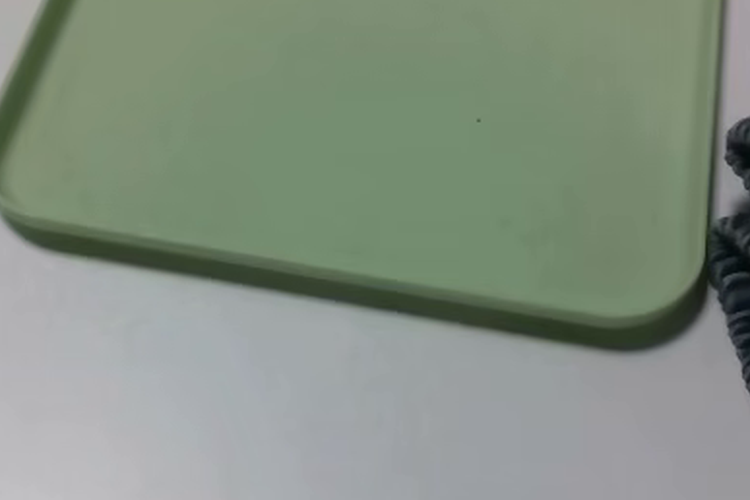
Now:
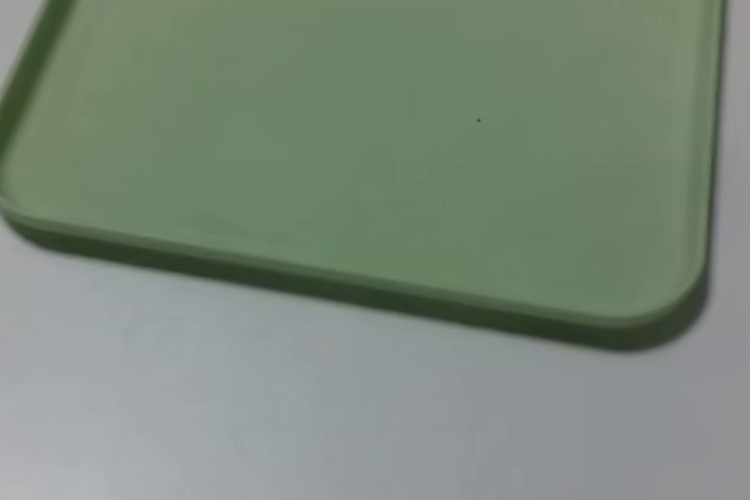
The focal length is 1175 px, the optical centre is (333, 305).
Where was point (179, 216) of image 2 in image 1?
[178, 217]
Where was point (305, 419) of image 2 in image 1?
[308, 417]
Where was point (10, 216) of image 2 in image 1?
[9, 215]
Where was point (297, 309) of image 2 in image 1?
[298, 308]
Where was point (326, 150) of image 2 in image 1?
[325, 154]
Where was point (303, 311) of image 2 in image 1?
[304, 310]
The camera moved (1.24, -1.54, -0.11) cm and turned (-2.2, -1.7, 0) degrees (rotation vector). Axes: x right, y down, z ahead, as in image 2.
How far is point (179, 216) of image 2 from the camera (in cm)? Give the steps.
Match in image 1: (178, 217)
Lens distortion: small
Without the rotation = (178, 217) rotated by (2.2, 1.7, 0) degrees = (213, 172)
Parallax in y = 172 - 216 = -44 px
Pixels from centre = 172 - 305 = -133 px
Depth = (focal length × move down - pixels from centre × move ahead) / parallax = (1175 × (-1.54) - (-133) × (-0.11)) / (-44) = (-1809.5 - 14.63) / (-44) = -1824.13 / (-44) = 41.5 cm
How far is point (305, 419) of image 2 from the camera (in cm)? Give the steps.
Match in image 1: (308, 417)
Lens distortion: small
Without the rotation = (308, 417) rotated by (2.2, 1.7, 0) degrees = (343, 372)
Parallax in y = 372 - 419 = -47 px
Pixels from centre = 372 - 305 = 67 px
Depth = (focal length × move down - pixels from centre × move ahead) / parallax = (1175 × (-1.54) - 67 × (-0.11)) / (-47) = (-1809.5 - (-7.37)) / (-47) = -1802.13 / (-47) = 38.3 cm
